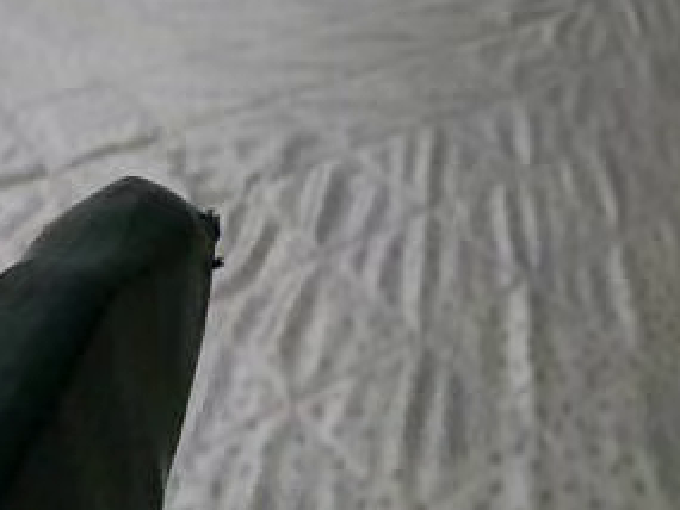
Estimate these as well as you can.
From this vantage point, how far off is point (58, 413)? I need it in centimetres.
6.8 centimetres

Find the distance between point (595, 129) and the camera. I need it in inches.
31.3 inches

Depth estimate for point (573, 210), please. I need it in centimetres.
70.9 centimetres

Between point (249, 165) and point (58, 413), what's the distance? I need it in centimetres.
67.8 centimetres

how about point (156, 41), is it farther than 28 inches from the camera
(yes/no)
Yes

